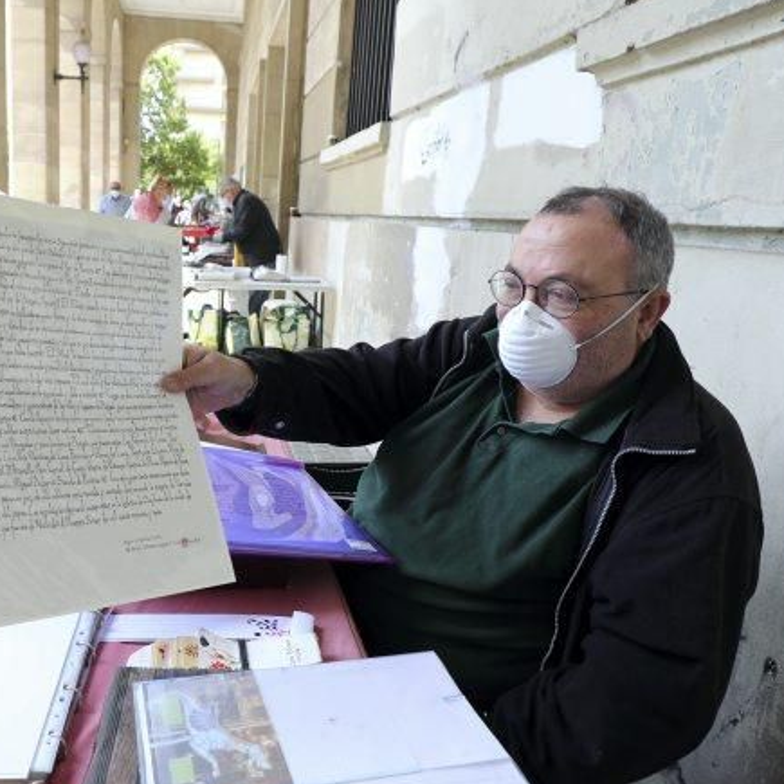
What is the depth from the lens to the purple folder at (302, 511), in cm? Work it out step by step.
Opposite edges: (202, 444), (384, 558)
Actual span across the line of sight ≈ 39.4 cm
Span in the image = √((384 - 202)² + (558 - 444)²) = 215 px
Focal length ≈ 830 px
Distance from the camera = focal length · actual span / span in the image = 830 · 39.4 / 215 = 152.1 cm
